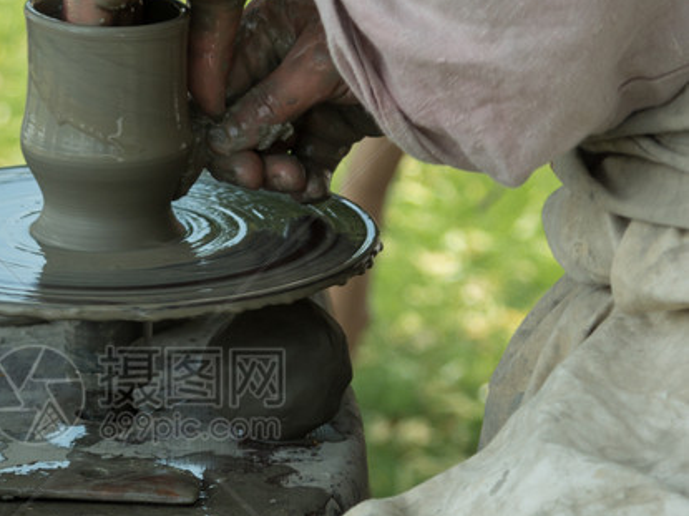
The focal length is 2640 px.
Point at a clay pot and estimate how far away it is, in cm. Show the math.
Position in the image: (107, 128)
Edge pixels: (107, 29), (110, 251)
Apparent size = sqrt((110 - 107)**2 + (251 - 29)**2) = 222 px
Actual size ~ 11.4 cm
Distance = focal length * actual size / apparent size = 2640 * 11.4 / 222 = 135.6 cm
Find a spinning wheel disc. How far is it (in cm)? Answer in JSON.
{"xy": [135, 286], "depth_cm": 131.9}
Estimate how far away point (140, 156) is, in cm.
134.9
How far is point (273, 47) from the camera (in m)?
1.437
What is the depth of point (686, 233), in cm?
116.8
